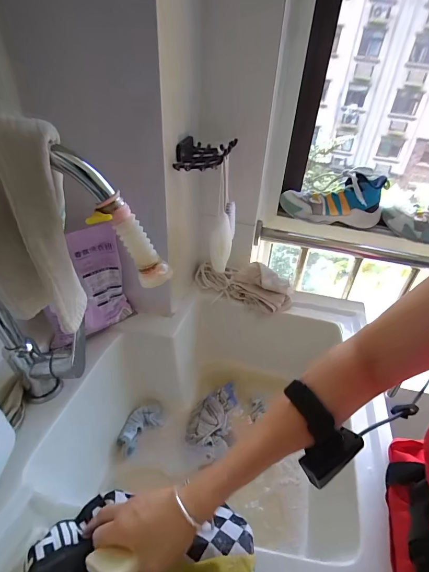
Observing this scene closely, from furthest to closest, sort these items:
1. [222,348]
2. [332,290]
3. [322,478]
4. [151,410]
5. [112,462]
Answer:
[332,290] → [222,348] → [151,410] → [112,462] → [322,478]

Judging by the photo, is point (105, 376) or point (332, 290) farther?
point (332, 290)

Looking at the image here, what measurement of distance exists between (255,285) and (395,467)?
1.475 ft

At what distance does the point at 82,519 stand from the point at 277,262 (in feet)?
2.510

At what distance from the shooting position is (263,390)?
0.725 m

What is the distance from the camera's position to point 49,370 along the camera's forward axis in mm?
465

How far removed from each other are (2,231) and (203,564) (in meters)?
0.402

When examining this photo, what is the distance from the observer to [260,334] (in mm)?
723

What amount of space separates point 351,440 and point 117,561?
0.258 m

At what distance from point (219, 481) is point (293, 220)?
667 millimetres

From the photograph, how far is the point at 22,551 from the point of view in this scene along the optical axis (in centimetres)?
34.7

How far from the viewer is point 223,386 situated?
0.719 m

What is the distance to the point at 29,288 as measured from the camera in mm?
393

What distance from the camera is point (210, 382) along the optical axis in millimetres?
737

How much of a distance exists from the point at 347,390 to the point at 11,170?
371mm

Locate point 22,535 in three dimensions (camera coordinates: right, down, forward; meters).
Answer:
(-0.221, 0.291, 0.359)

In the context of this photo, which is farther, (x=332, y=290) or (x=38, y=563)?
(x=332, y=290)

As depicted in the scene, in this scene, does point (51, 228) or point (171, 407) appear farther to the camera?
point (171, 407)

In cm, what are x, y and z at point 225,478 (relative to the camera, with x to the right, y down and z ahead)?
(1.1, 18.3, 28.2)

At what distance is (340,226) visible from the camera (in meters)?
0.786

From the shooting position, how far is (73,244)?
54.6cm

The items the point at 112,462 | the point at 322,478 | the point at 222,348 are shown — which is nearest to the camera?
the point at 322,478

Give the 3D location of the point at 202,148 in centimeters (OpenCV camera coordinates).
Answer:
(-1.8, -24.7, 60.7)
